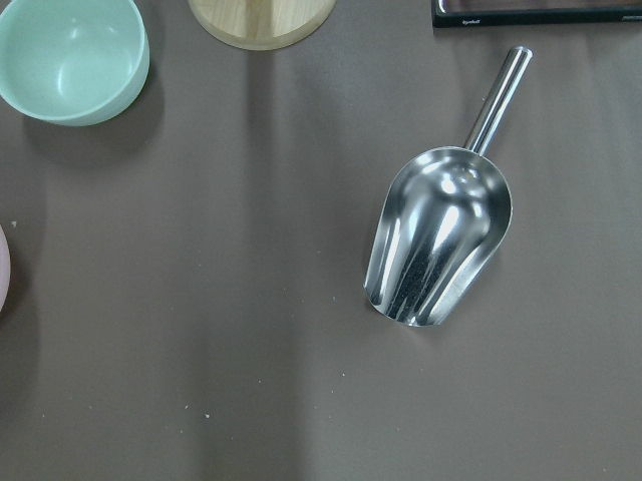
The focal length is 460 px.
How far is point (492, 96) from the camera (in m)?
0.364
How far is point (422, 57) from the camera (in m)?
0.428
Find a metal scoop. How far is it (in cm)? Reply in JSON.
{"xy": [444, 220], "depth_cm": 36.8}
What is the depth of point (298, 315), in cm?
39.5
